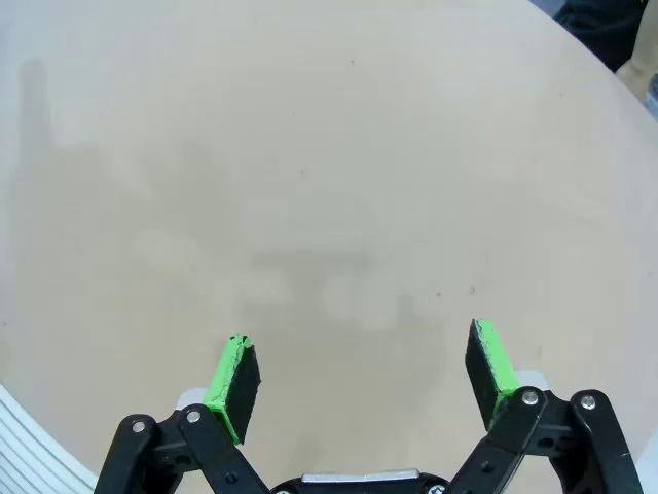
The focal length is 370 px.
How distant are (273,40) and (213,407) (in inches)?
11.97

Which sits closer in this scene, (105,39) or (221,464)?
(221,464)

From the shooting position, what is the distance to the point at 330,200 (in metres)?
0.27

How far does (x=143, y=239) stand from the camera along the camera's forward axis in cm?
24.8

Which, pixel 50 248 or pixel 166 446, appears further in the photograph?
pixel 50 248

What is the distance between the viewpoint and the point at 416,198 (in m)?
0.29

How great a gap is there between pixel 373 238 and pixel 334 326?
0.07 meters

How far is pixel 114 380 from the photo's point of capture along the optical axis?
228mm

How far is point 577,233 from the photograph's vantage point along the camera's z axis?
1.015 ft

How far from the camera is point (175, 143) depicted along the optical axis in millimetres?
262

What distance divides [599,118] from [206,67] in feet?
1.45

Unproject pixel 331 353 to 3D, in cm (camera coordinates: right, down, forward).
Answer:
(0.1, 7.1, 25.7)

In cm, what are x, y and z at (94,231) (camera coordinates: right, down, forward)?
(-18.0, -1.8, 24.2)

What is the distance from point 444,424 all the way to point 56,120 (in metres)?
0.42

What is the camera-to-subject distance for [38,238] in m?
0.23

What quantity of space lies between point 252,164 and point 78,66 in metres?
0.21

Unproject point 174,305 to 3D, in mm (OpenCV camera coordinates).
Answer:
(-110, 36, 245)

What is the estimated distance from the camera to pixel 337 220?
0.895ft

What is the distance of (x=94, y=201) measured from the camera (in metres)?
0.24

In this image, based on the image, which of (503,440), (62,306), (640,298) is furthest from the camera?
(640,298)

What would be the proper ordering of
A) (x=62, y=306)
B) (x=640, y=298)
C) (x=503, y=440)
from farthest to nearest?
(x=640, y=298)
(x=62, y=306)
(x=503, y=440)

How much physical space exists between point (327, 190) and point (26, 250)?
0.26m
